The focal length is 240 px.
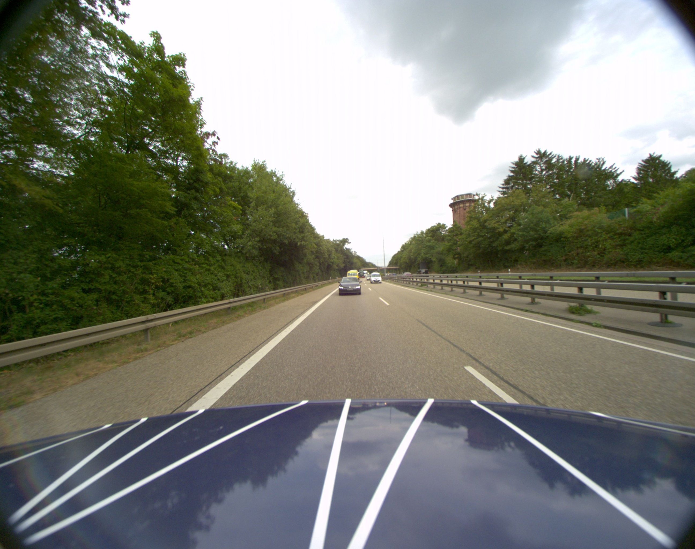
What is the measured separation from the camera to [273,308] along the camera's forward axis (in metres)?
13.3

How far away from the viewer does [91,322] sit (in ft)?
24.9

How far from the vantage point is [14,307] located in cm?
616

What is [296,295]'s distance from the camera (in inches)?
790

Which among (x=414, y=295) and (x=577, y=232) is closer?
(x=414, y=295)

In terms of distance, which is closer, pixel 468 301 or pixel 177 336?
pixel 177 336

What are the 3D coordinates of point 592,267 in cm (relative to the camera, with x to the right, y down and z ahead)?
(2484, -101, 2492)

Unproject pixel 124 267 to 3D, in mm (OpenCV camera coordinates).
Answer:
(-7996, -339, 8697)

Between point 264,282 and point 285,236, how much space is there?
5.63 m

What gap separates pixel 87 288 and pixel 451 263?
233 feet

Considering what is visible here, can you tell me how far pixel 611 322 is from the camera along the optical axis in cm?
652

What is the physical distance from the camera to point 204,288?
12799 mm

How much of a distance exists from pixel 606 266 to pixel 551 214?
33.2 ft

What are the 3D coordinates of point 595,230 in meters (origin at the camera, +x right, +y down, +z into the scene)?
(24.85, -4.70, 24.63)

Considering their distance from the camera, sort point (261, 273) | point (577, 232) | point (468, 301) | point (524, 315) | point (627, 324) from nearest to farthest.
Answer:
point (627, 324) < point (524, 315) < point (468, 301) < point (261, 273) < point (577, 232)

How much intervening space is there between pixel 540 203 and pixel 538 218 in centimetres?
581

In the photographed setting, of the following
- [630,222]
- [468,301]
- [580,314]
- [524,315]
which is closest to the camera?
[580,314]

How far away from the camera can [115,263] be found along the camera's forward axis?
8500 millimetres

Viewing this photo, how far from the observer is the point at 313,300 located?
54.4ft

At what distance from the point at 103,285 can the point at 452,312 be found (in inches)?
477

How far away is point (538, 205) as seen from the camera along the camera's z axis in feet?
105

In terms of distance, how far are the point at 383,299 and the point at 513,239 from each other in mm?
33885

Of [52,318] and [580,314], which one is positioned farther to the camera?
[580,314]
